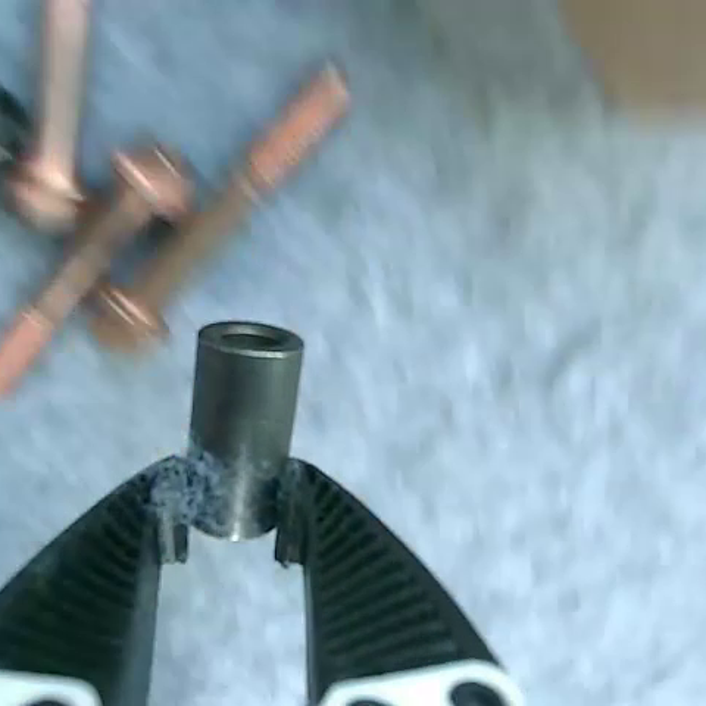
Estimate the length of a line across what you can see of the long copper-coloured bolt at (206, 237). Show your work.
True span: about 7.3 cm
Endpoints: (100, 339), (350, 99)
Span in the image = sqrt((350 - 100)^2 + (339 - 99)^2) = 347 px
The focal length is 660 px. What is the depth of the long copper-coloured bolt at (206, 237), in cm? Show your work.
Depth = focal length * true span / span in the image = 660 * 7.3 / 347 = 13.9 cm
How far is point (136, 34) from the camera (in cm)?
13.7
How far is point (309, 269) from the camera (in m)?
0.151
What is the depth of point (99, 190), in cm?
14.0
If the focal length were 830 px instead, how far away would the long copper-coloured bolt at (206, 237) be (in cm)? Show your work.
Depth = focal length * true span / span in the image = 830 * 7.3 / 347 = 17.5 cm
